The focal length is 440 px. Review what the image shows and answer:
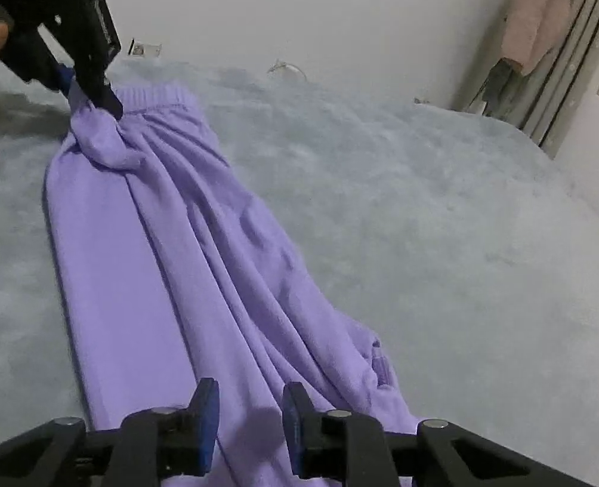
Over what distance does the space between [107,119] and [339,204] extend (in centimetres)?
19.1

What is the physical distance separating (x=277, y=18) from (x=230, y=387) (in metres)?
1.357

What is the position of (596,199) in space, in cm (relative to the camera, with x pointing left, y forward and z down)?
(-153.4, 191.9, -26.4)

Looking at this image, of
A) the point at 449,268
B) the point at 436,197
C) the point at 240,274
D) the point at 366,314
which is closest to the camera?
the point at 240,274

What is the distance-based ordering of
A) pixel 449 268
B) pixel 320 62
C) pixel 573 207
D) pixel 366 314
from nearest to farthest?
1. pixel 366 314
2. pixel 449 268
3. pixel 573 207
4. pixel 320 62

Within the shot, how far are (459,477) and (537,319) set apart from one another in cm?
35.5

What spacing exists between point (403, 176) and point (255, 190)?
218 millimetres

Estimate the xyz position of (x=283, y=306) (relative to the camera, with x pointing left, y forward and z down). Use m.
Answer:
(0.008, 0.213, 0.030)

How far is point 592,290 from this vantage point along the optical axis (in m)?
0.511

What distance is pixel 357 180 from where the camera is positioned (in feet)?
1.360

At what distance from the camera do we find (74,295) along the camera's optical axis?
0.178 m

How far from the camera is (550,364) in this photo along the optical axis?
1.015 ft

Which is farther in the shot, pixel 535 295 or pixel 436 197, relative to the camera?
pixel 436 197

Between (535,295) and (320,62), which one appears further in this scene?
(320,62)

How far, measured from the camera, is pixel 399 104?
2.667 feet

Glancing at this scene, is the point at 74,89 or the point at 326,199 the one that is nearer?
the point at 74,89

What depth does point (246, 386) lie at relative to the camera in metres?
0.160

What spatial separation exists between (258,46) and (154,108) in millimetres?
1113

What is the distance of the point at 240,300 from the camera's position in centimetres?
20.9

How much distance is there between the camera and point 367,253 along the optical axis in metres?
0.317

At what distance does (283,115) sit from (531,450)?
0.392m

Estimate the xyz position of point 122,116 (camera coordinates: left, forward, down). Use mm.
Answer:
(130, 307, -99)

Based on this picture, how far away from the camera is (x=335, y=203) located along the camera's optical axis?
14.03 inches
